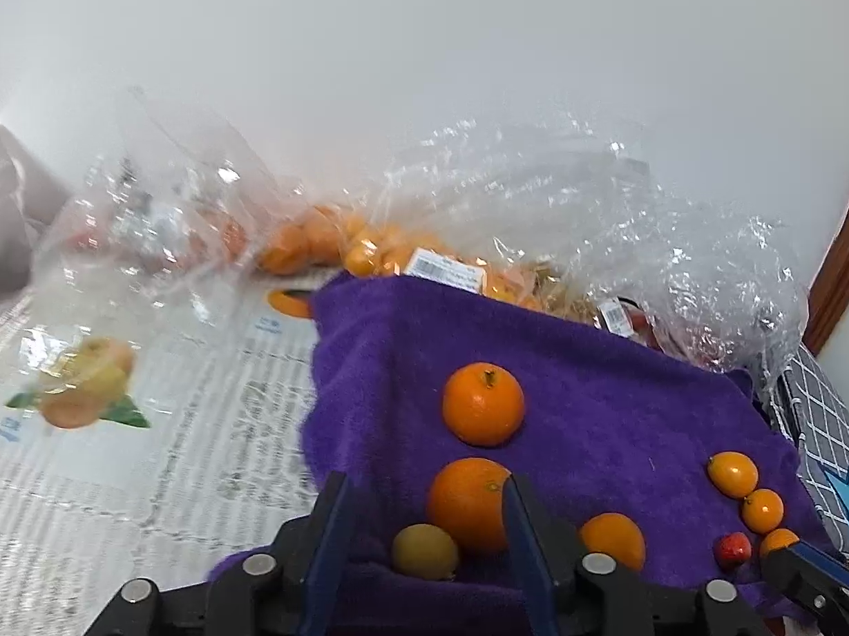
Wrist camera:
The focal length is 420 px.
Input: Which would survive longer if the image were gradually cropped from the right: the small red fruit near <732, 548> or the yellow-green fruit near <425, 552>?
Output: the yellow-green fruit
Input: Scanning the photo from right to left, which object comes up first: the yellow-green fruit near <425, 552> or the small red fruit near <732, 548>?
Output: the small red fruit
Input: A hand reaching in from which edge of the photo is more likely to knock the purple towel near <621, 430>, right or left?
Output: right
